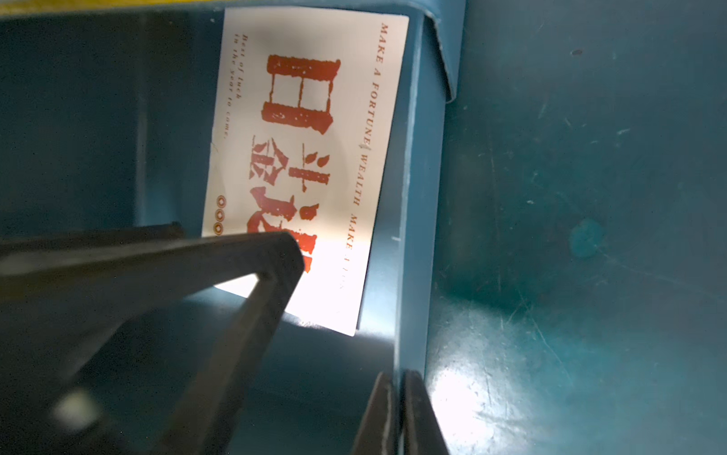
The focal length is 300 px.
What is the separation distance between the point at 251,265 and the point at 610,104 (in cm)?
14.9

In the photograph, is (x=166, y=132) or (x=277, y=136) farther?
(x=166, y=132)

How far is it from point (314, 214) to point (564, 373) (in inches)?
5.19

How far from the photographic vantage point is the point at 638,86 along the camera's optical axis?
4.37 inches

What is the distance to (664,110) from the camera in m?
0.108

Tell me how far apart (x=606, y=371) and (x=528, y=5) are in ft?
0.491

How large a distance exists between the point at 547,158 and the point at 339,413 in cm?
15.5

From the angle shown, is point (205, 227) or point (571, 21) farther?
point (205, 227)

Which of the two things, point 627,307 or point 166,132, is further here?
point 166,132

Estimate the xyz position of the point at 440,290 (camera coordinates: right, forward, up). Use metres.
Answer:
(0.037, 0.143, -0.028)

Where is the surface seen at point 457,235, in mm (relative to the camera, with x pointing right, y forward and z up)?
(45, 139, -3)

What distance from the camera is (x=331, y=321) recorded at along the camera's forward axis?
0.159 m

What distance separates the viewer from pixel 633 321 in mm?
116

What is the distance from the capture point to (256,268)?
0.101m

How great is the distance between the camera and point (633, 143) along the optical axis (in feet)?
0.370

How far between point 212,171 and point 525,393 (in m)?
0.187

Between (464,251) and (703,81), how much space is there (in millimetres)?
110

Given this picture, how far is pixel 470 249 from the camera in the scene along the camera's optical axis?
13.7 centimetres

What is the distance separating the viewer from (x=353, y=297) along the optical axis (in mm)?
153

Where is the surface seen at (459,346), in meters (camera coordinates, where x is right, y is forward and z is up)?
(0.046, 0.141, -0.052)

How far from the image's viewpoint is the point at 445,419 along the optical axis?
0.145 m
